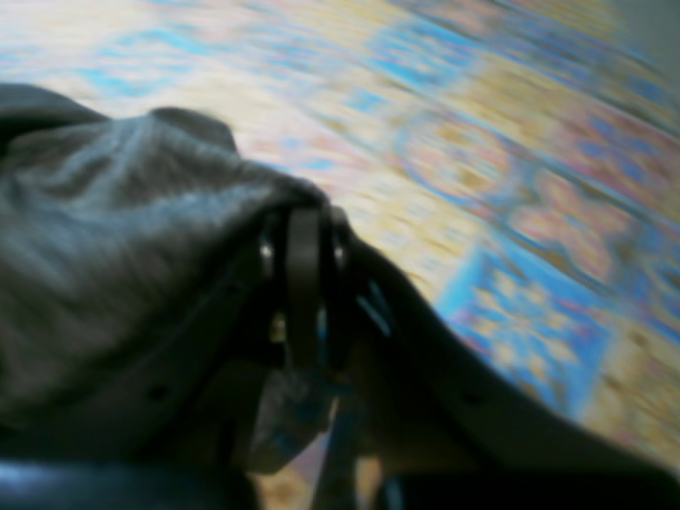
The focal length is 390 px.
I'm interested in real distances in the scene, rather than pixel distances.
[request] Please determine how far apart the spot at (126, 62) and the spot at (526, 40) are.
[reply] about 34.8 centimetres
[request] Find the depth of the spot at (526, 40).
[reply] about 36.1 centimetres
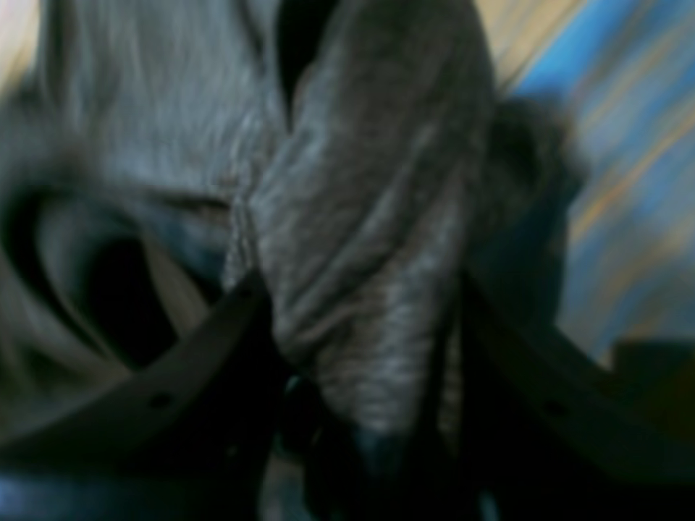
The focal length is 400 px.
[request] Please determine how far apart the spot at (575, 268) and the spot at (565, 353) are.
[reply] about 2.7 centimetres
[request] Find the depth of the spot at (549, 294).
[reply] about 12.4 centimetres
